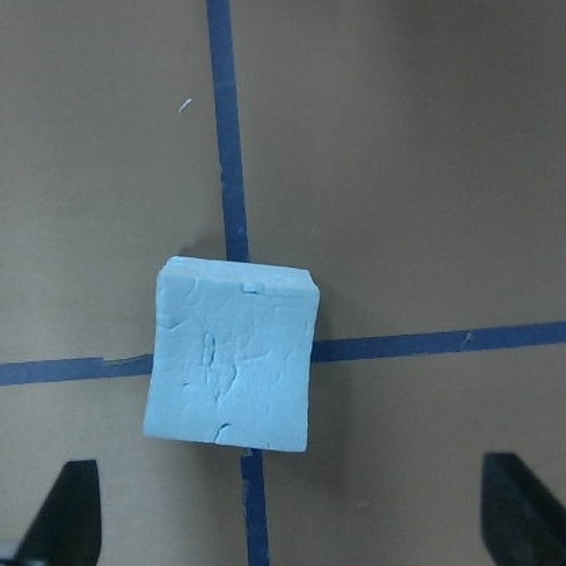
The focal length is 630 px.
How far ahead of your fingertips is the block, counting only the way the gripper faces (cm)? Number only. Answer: 6
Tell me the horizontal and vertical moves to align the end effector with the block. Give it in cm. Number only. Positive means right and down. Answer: [-1, -2]
